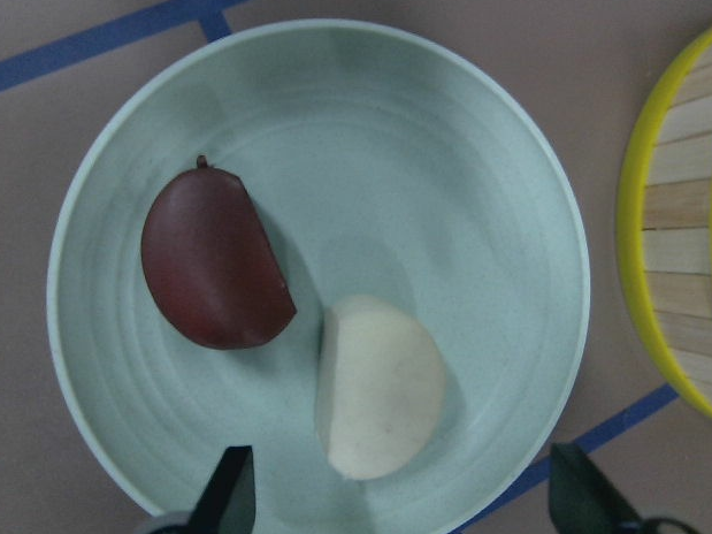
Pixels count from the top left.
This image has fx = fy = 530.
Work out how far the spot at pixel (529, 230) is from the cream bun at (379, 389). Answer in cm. Estimated: 9.3 cm.
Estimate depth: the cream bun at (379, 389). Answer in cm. Maybe 18.3 cm.
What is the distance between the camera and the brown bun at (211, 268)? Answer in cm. Somewhere near 16.6 cm.
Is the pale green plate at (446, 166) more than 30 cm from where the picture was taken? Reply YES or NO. NO.
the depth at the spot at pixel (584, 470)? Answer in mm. Its depth is about 129 mm.
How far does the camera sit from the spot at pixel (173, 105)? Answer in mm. Maybe 182 mm.
